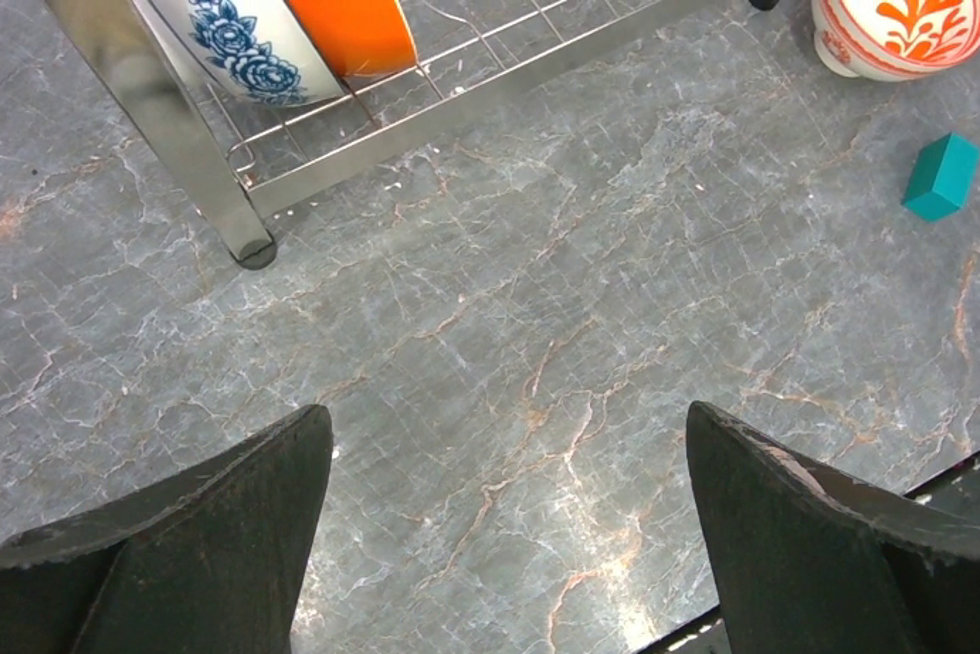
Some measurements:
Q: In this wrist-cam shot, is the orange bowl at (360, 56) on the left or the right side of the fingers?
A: left
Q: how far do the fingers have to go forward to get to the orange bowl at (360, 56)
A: 17.7 cm
